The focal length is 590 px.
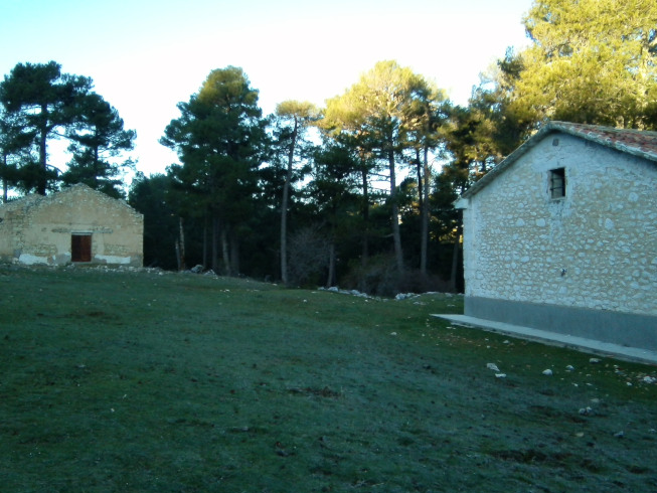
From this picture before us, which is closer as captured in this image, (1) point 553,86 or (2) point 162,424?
(2) point 162,424

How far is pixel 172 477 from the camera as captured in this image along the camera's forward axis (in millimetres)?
4086

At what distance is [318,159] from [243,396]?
29.2 meters

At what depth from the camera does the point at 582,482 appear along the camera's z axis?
4.72 metres

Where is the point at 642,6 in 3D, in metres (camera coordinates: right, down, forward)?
(12.94, -9.89, 24.52)

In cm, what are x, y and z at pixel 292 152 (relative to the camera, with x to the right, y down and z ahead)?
(-238, -617, 3865)

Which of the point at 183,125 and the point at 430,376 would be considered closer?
the point at 430,376

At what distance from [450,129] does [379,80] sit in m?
5.02

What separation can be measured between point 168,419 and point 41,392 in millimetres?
1507

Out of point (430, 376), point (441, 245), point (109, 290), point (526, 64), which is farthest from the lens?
point (441, 245)

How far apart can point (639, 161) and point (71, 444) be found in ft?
36.7

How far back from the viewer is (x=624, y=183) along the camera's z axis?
470 inches

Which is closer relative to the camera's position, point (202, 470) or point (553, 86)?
point (202, 470)

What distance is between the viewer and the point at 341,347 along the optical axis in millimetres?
10981

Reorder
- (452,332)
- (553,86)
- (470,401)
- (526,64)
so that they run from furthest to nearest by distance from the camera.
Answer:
1. (526,64)
2. (553,86)
3. (452,332)
4. (470,401)

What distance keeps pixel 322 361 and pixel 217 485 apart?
5355mm

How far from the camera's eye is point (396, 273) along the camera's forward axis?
32.4 meters

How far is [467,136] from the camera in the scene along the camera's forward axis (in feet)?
111

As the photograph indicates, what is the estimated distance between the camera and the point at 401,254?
115 ft

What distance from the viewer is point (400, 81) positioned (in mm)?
34166

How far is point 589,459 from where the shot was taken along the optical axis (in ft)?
17.5

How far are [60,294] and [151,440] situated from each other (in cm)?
1152

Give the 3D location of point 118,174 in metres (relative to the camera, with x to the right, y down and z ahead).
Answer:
(-15.07, -5.15, 42.02)
